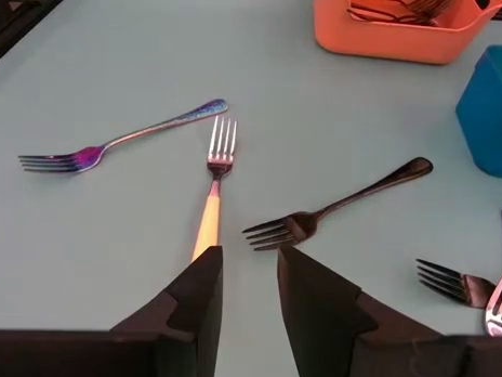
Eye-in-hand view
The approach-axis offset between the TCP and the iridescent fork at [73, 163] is 20.4 centimetres.
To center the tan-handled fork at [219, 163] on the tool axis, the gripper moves 0.8 centimetres to the left and 2.4 centimetres down.
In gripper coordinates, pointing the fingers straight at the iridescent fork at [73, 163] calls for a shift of 13.8 centimetres to the left and 2.1 centimetres down.
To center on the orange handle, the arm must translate left.
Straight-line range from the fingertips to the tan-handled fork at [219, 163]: 21.8 centimetres.
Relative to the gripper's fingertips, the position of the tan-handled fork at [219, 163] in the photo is higher.
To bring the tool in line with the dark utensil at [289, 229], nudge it right.
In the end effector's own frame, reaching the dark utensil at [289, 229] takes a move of 4.8 centimetres to the right, 6.4 centimetres down and 15.9 centimetres forward.
